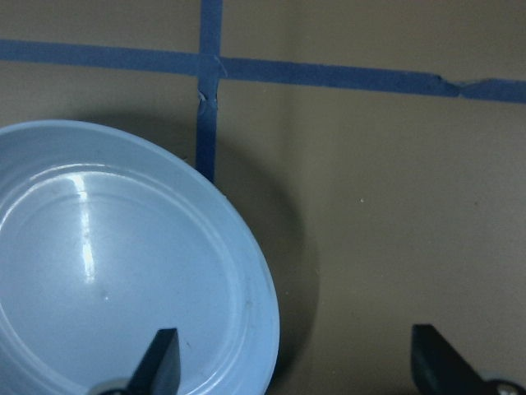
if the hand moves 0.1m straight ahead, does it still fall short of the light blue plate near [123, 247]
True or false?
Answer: False
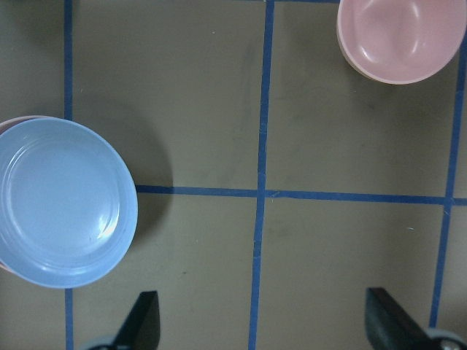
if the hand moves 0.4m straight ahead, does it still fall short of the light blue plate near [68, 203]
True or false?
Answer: False
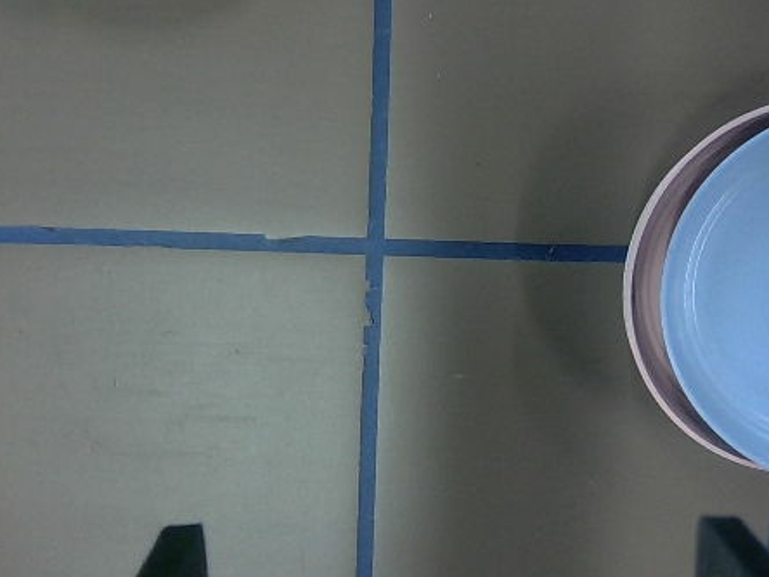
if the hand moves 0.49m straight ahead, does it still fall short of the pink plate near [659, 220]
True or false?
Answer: False
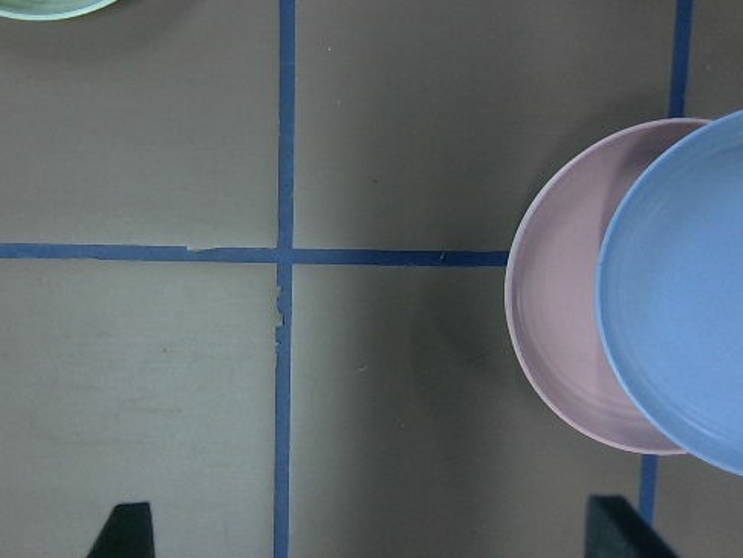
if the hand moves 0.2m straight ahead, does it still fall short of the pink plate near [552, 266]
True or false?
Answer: True
